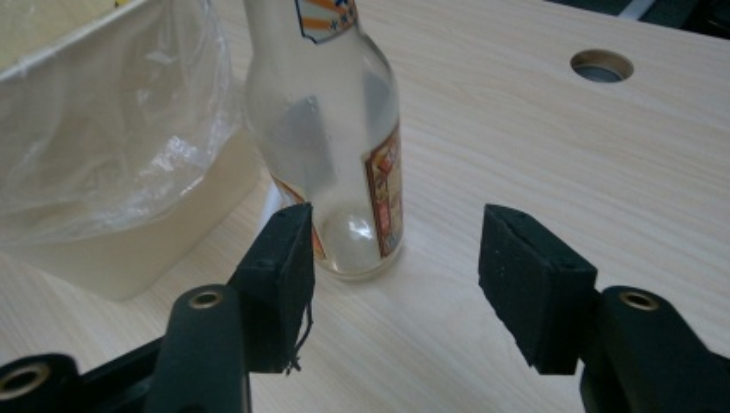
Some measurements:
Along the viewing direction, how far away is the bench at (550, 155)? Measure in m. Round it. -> 0.27
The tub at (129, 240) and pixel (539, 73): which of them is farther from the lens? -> pixel (539, 73)
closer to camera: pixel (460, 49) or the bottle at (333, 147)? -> bottle at (333, 147)
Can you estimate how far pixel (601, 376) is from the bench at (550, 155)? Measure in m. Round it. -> 0.24
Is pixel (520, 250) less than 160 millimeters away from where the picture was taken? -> yes
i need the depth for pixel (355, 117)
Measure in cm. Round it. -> 13
